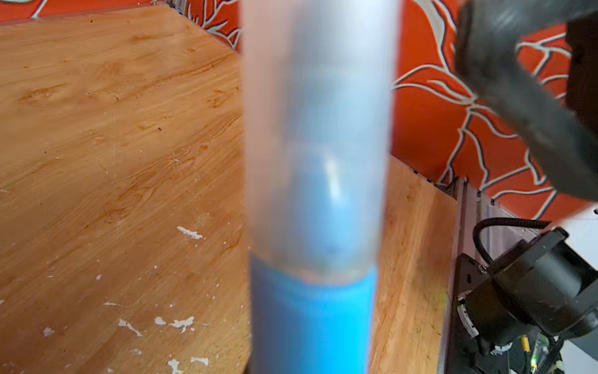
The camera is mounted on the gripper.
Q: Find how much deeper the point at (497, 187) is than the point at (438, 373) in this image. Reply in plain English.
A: Approximately 290 millimeters.
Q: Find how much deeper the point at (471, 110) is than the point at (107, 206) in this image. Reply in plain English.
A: Approximately 267 millimeters.
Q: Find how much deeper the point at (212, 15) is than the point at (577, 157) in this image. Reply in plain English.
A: Approximately 658 millimeters.
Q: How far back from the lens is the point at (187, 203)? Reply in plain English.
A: I'd say 389 millimeters.
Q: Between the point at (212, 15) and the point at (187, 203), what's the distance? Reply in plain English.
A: Approximately 532 millimeters.
